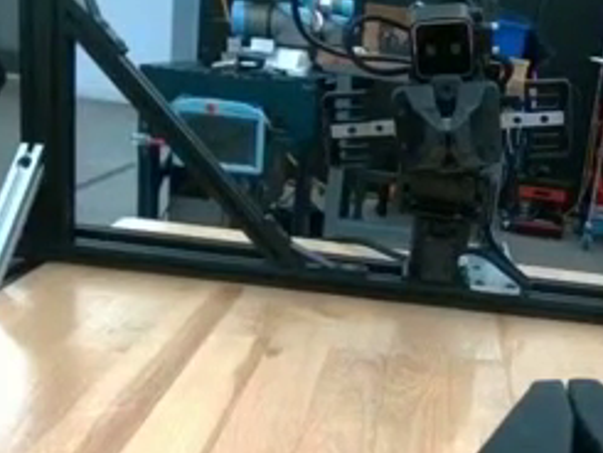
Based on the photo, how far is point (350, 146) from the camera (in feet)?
1.97

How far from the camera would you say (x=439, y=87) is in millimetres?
578

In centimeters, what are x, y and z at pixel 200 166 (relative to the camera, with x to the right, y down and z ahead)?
(-8.5, -5.3, 75.6)

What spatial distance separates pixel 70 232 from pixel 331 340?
28.9cm

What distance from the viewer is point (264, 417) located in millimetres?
517

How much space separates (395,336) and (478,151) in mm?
187

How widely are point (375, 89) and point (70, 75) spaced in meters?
0.30

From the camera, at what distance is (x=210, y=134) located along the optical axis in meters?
2.79

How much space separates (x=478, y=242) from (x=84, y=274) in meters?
0.36

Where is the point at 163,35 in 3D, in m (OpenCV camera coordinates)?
(-0.779, -1.132, 5.145)

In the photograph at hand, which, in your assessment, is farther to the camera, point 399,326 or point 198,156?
point 198,156

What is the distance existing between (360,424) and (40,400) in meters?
0.20

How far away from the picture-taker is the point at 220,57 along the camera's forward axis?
10.669 ft

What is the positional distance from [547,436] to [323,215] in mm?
3035

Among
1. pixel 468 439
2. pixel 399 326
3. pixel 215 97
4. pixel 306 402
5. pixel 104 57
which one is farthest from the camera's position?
pixel 215 97

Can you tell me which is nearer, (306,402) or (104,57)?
(306,402)

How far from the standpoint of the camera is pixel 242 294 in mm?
748

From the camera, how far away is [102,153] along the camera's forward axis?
4.16 metres

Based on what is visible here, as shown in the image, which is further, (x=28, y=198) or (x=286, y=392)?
(x=28, y=198)

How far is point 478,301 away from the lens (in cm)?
74.0

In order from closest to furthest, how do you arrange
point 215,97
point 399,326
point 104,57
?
point 399,326 < point 104,57 < point 215,97

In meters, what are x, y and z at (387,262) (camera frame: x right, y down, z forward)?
(0.087, 0.035, 0.791)

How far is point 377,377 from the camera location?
58.2 cm
